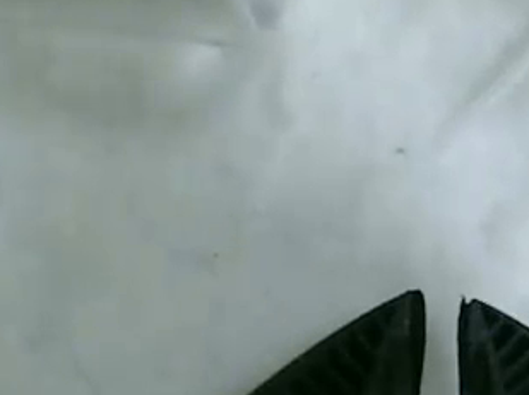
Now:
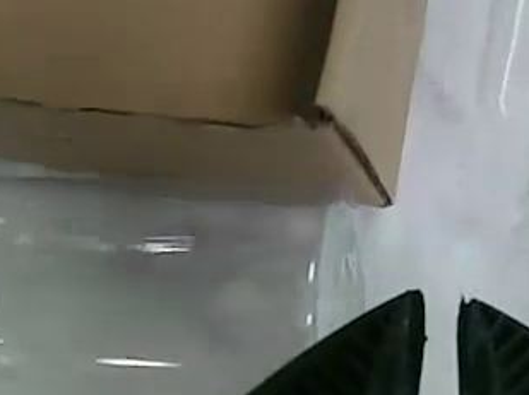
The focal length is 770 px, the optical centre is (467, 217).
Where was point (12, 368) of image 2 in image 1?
out of view
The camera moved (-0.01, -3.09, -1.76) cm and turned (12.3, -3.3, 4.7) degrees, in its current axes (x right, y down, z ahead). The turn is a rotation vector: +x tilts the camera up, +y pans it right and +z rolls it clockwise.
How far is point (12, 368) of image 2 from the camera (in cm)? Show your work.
Match in image 1: out of view, so can't triangulate
Depth ≈ 16.1 cm
